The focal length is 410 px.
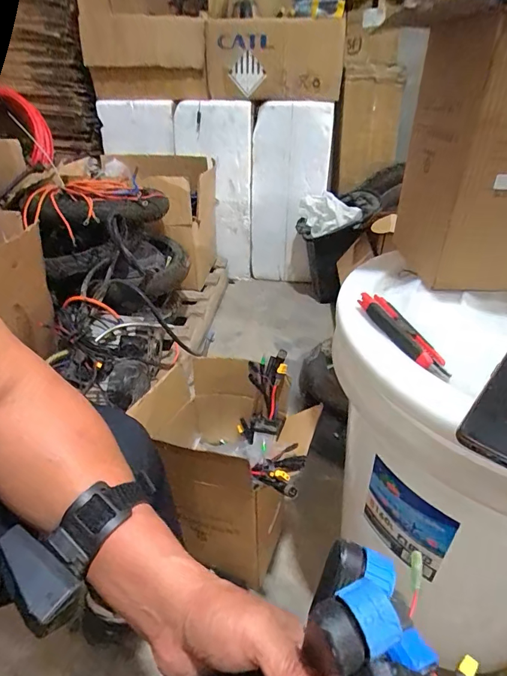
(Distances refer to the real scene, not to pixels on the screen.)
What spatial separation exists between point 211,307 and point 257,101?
2.358ft

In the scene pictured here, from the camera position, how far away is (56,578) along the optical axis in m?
0.267

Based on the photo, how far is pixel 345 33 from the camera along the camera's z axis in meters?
1.322

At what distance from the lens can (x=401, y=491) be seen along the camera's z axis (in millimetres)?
478

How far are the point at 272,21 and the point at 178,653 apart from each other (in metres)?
1.589

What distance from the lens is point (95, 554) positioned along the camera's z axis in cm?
28.7

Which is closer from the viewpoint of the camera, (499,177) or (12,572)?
(12,572)

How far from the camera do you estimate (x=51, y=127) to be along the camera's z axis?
1.461 m

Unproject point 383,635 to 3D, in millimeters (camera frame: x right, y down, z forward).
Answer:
(61, 140, 192)

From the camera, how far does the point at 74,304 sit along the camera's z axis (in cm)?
98.6

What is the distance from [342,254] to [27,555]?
131.7 centimetres

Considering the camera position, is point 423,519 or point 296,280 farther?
point 296,280

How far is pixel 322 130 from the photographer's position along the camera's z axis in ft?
4.576

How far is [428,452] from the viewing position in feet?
1.249

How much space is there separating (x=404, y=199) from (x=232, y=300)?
0.827 m

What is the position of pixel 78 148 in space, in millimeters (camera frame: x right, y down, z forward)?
(-647, -700, 1507)

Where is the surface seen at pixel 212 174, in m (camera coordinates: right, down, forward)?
(-0.144, -0.573, 1.432)

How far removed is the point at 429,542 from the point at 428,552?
0.063 feet

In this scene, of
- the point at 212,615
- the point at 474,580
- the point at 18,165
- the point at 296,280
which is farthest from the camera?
the point at 296,280

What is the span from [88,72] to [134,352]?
3.482ft

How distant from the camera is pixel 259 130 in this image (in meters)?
1.437

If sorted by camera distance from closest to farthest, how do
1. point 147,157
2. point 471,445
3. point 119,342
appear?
point 471,445, point 119,342, point 147,157

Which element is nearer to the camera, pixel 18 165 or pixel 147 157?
pixel 18 165
